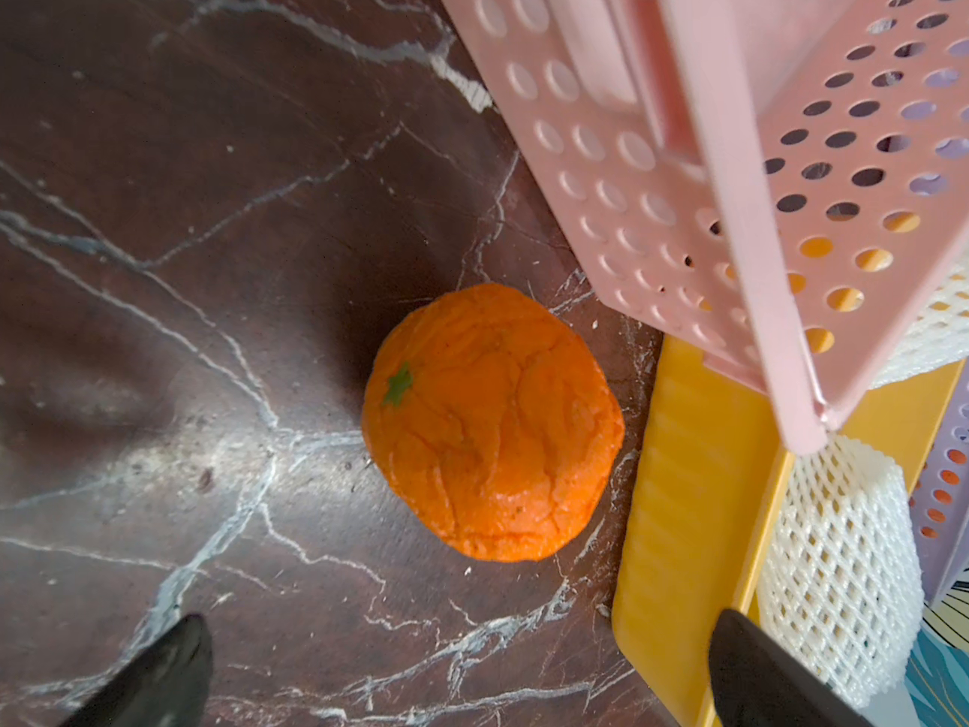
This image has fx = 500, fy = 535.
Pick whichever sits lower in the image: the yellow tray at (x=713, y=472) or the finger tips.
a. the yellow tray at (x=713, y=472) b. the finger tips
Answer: b. the finger tips
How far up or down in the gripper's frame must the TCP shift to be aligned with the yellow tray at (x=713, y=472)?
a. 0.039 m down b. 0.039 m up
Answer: a. 0.039 m down
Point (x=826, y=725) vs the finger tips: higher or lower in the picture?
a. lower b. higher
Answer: a. lower
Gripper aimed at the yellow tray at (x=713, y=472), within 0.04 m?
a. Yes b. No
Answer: b. No
